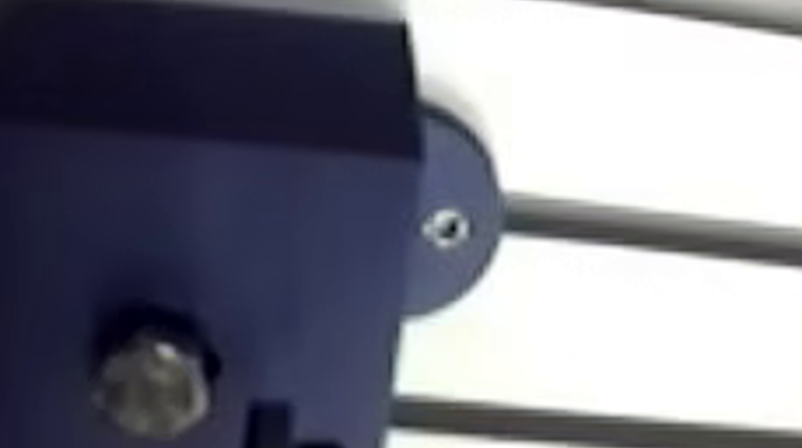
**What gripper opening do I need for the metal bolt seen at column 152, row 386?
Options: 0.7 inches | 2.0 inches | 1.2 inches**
0.7 inches

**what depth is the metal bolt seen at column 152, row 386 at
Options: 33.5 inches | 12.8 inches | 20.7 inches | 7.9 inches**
7.9 inches

